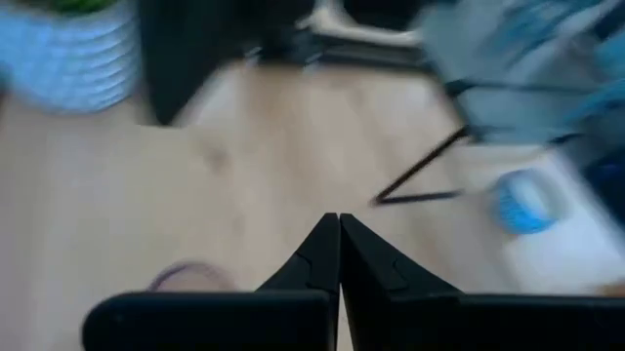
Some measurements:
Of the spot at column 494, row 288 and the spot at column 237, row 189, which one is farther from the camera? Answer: The spot at column 494, row 288
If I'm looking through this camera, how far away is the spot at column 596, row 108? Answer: Roughly 275.5cm
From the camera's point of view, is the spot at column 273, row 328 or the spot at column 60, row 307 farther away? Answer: The spot at column 60, row 307
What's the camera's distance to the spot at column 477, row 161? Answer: Roughly 59.9cm
